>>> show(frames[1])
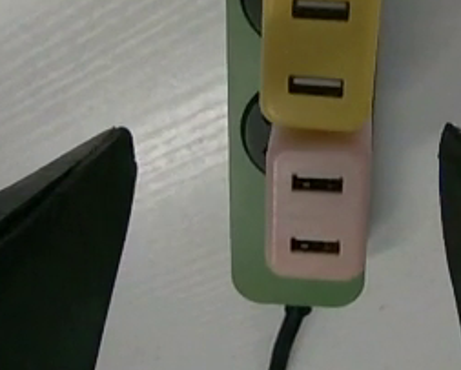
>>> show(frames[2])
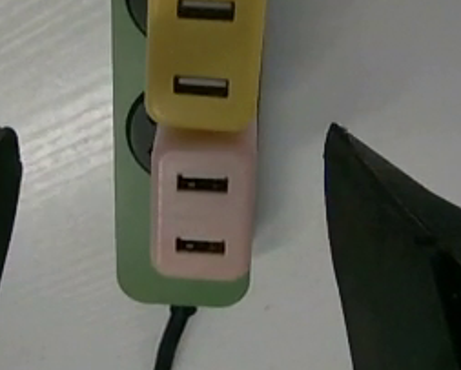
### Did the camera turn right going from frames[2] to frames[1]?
no

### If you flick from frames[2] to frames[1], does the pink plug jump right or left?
right

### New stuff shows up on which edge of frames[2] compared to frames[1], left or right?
right

